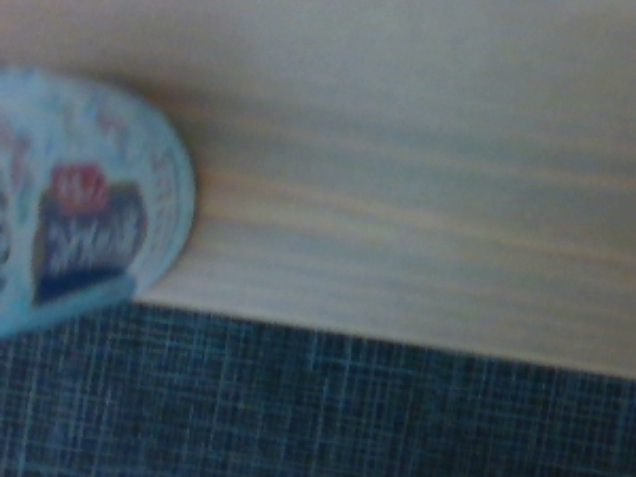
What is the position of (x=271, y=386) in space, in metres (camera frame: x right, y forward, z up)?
(-0.037, 1.058, -0.120)

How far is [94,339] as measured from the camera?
1.082 meters

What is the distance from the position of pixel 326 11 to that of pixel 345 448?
783 millimetres

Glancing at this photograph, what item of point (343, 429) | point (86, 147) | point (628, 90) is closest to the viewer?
point (86, 147)

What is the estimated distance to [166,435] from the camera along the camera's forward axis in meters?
1.079

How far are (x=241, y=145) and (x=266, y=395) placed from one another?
2.508 ft

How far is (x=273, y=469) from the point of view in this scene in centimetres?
106.4

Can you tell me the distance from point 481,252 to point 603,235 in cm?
2.9

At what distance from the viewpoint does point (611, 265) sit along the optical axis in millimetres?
303

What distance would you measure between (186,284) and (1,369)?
32.10 inches

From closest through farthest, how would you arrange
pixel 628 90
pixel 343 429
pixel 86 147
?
pixel 86 147 < pixel 628 90 < pixel 343 429

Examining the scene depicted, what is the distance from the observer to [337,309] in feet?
1.027

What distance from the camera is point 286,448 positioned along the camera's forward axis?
1.061 meters

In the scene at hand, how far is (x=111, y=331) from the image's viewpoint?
1.080 m

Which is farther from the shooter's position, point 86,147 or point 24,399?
point 24,399

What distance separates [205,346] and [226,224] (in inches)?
29.87

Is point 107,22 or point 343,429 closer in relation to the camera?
point 107,22

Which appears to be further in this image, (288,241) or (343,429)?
(343,429)

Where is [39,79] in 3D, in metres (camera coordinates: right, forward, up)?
(-0.050, 0.239, 0.029)

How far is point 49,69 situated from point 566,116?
0.403 ft

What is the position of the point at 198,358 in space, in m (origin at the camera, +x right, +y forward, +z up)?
(-0.096, 1.064, -0.097)

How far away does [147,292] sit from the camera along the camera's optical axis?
0.317m

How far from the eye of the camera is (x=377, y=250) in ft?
1.014
